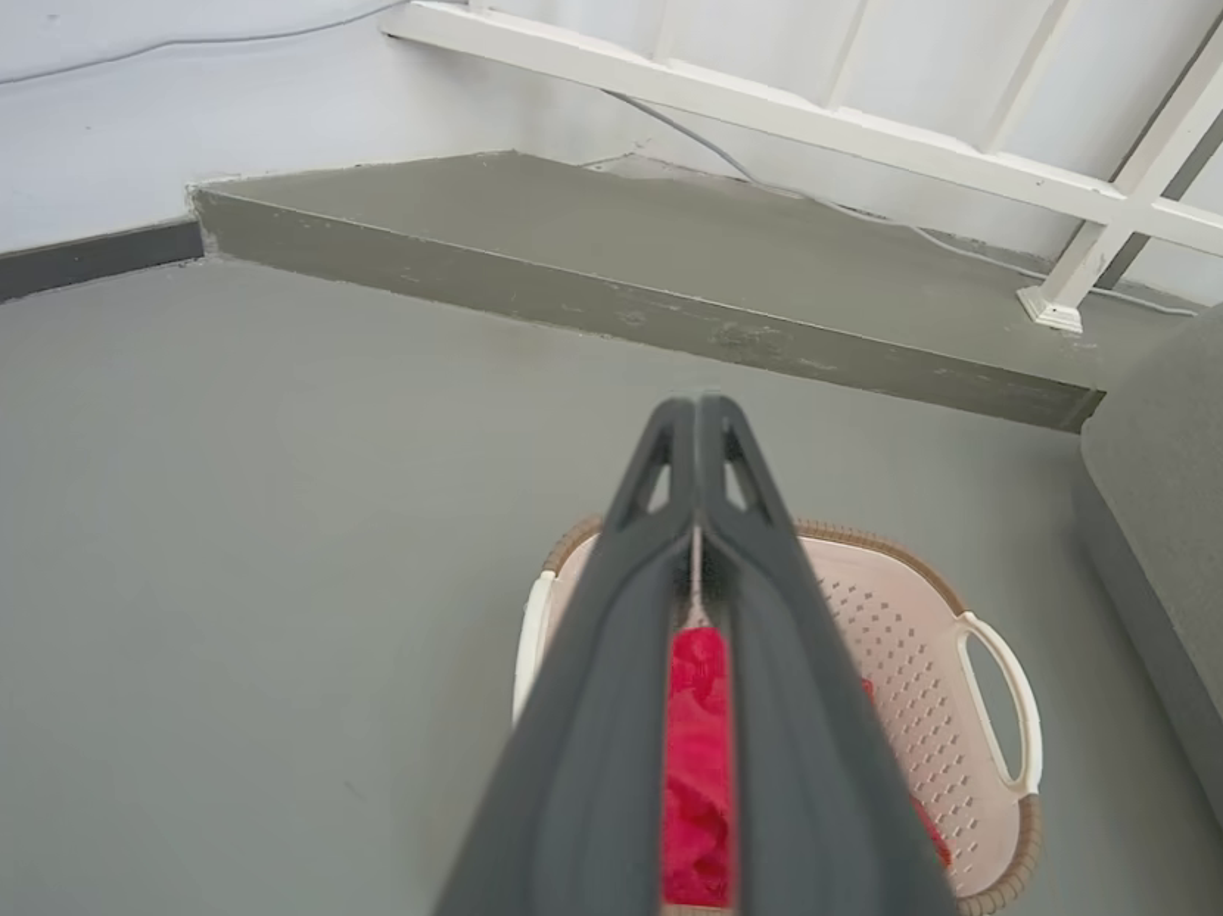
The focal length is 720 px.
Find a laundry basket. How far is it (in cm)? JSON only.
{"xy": [905, 622], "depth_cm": 49.0}
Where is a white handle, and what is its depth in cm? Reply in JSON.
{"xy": [1023, 784], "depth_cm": 37.8}
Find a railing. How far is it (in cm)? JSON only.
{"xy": [1122, 206], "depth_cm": 82.6}
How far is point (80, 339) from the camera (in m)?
0.608
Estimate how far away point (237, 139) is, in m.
0.680
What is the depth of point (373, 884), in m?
0.387
